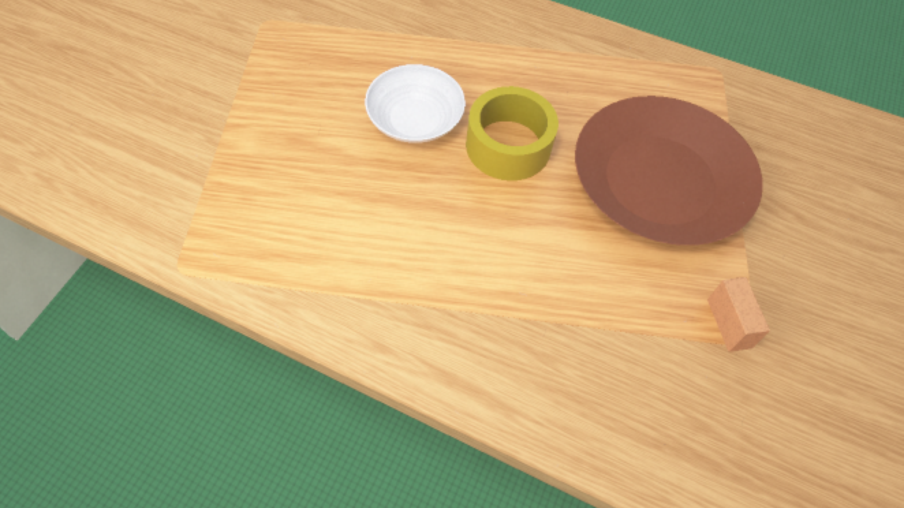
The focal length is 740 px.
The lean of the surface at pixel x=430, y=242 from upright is 90°.
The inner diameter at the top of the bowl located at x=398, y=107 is 4.4 in.
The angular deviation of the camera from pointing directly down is 30°.
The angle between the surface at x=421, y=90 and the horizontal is 35°.
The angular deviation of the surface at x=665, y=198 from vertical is 90°.
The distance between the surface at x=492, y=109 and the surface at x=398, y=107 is 4.5 in.
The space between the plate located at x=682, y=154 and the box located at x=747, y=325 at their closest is 2.0 in.
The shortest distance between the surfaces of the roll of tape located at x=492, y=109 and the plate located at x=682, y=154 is 0.9 in.
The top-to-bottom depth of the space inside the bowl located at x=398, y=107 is 1.1 in.
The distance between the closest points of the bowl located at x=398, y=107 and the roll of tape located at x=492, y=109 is 0.4 in.
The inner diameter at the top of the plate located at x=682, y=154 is 8.0 in.
